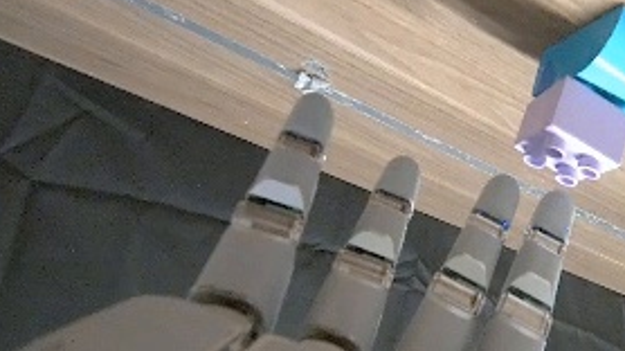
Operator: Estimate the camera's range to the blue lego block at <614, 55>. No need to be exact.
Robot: 6 inches
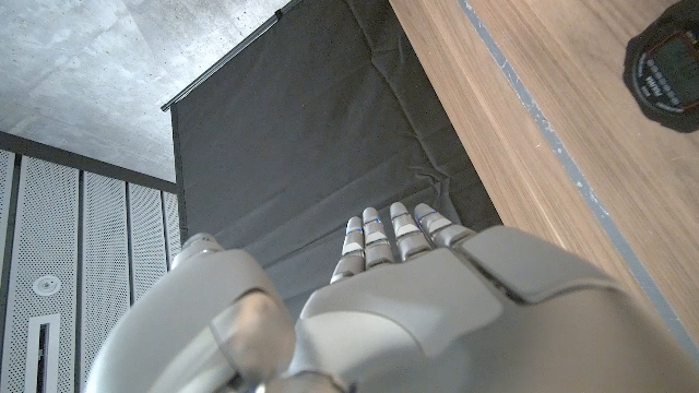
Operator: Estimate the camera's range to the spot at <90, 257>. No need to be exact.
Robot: 44 inches
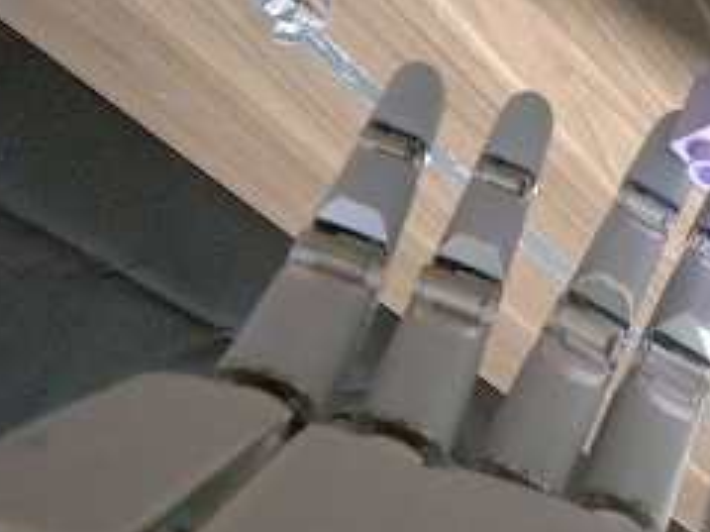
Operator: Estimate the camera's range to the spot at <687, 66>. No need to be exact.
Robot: 7 inches
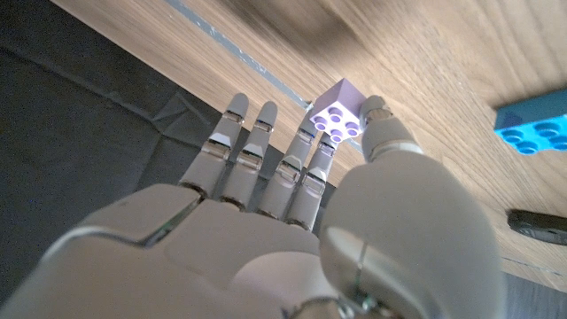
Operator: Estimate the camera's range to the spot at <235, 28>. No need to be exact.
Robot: 8 inches
